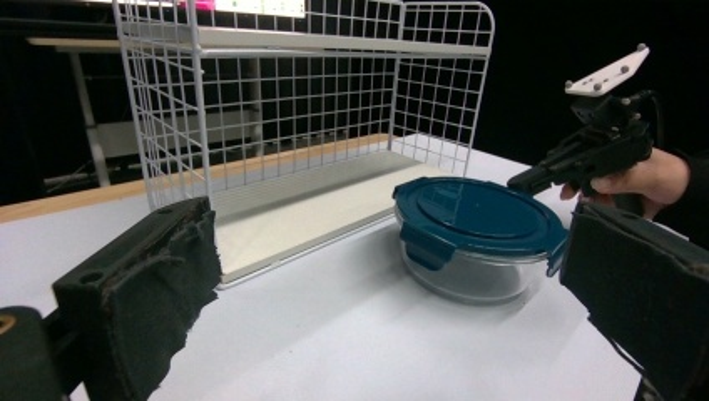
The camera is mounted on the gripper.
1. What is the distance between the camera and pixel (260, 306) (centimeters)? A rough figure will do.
29
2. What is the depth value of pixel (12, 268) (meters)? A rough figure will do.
0.31
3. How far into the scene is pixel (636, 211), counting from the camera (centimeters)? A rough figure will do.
40
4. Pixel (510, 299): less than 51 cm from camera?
Yes.
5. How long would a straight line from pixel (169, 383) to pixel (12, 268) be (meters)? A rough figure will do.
0.21
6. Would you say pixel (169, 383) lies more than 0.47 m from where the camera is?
No.
